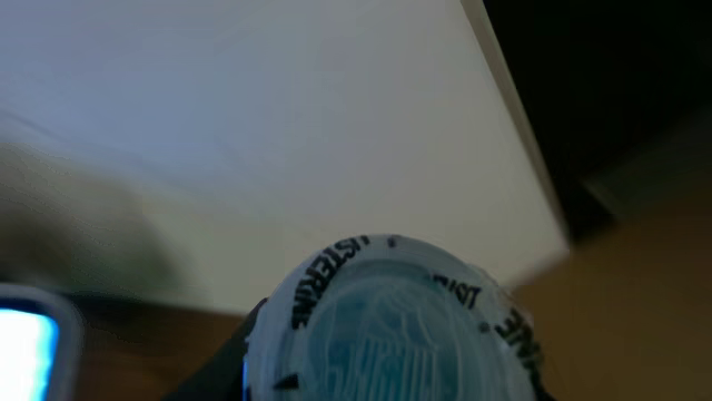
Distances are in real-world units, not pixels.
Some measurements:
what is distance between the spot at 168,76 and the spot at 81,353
22.5 cm
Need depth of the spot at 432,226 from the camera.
43.0 cm
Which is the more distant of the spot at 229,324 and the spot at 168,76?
the spot at 229,324
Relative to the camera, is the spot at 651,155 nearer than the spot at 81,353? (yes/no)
no
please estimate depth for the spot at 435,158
34.3 cm
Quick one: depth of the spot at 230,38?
18.7 cm
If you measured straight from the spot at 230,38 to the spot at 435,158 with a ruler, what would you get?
21.6 cm
